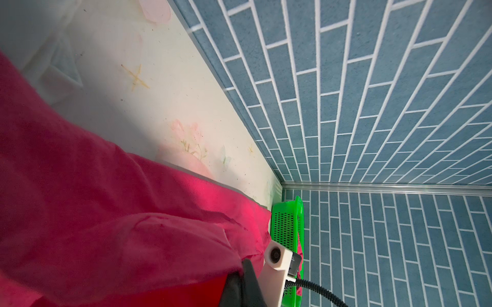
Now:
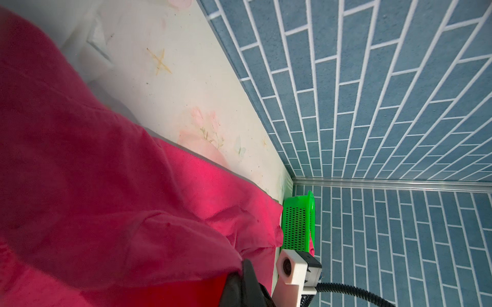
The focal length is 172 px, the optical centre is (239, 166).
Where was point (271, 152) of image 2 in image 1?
[258, 158]
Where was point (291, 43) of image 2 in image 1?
[272, 55]
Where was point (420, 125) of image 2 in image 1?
[398, 133]
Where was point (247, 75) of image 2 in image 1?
[232, 85]
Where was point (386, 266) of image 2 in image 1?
[372, 268]
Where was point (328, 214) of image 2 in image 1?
[316, 218]
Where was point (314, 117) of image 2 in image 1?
[299, 125]
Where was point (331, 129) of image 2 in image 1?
[316, 136]
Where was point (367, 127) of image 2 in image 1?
[350, 134]
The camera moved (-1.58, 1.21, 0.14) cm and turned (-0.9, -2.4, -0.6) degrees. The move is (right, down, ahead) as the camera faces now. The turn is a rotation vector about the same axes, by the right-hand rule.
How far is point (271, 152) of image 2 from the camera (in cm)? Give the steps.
In image 1: (258, 158)
Lens distortion: small
With the camera's turn undone = (258, 158) rotated by (0.9, 2.4, 0.6) degrees = (265, 155)
Shift in x = 265 - 271 = -6 px, too small to triangulate
Depth by eye ~ 52.8 cm
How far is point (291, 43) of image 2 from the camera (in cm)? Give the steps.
In image 1: (272, 55)
Lens distortion: small, but non-square pixels can throw off triangulation
Depth by eye ~ 29.4 cm
